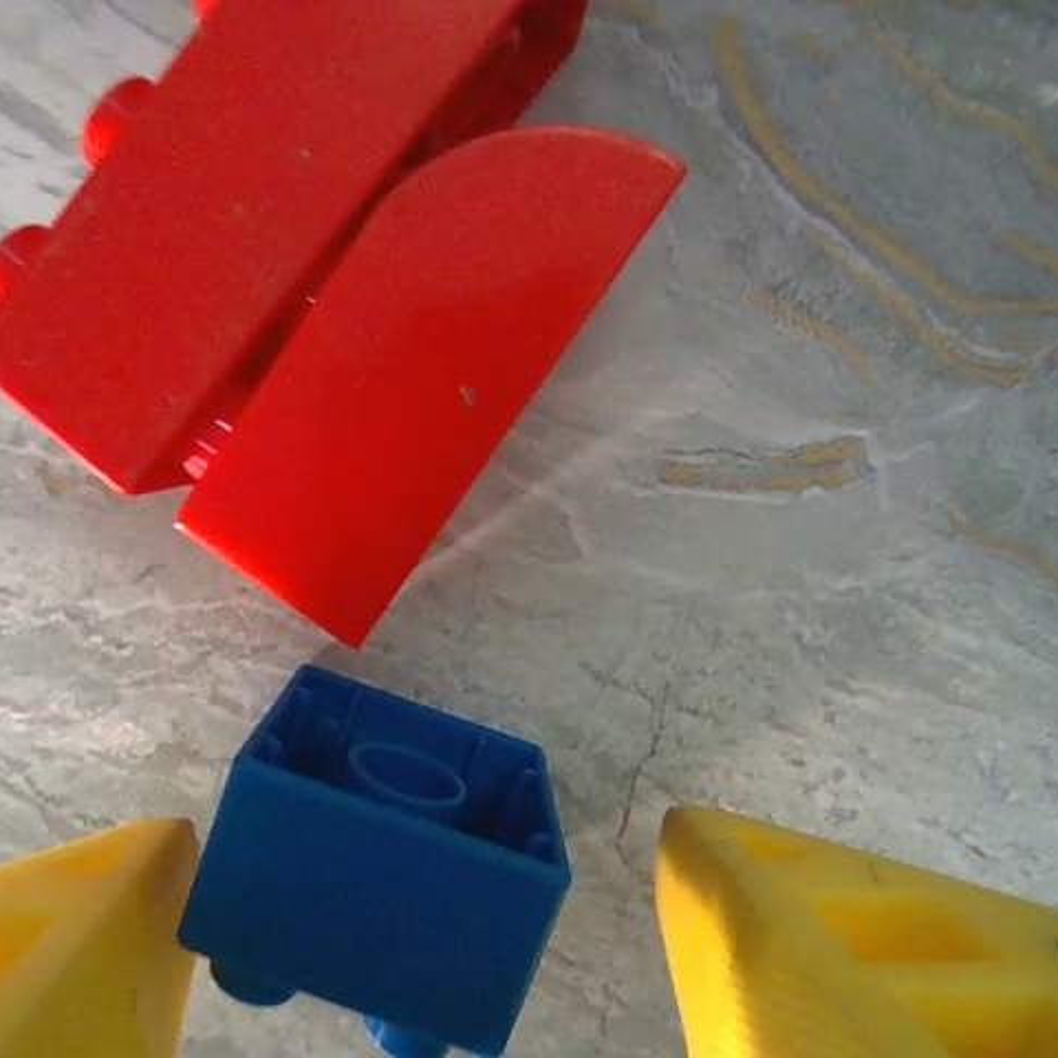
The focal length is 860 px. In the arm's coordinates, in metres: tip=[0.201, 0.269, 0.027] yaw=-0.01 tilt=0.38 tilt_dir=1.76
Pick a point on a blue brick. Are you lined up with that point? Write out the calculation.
Blue brick: at (386, 871)
Where the gripper would land: (431, 855)
Offset right in the picture ≈ -0.002 m
Offset up in the picture ≈ 0.008 m
Picture right, in the arm's axes = (cos(yaw), sin(yaw)) = (cos(-0.01), sin(-0.01)) = (1.000, -0.010)
Picture up, in the arm's axes = (-sin(yaw), cos(yaw)) = (0.010, 1.000)
Move = offset right * picture right + offset up * picture up = -0.002 * (1.000, -0.010) + 0.008 * (0.010, 1.000) = (-0.002, 0.008) m
New position = tip + move = (0.201, 0.269) + (-0.002, 0.008) = (0.199, 0.277) m
Distance to move = sqrt((-0.002)^2 + 0.008^2) = 0.008 m
Lined up (within 0.02 m)? 0.008 < 0.02, so yes
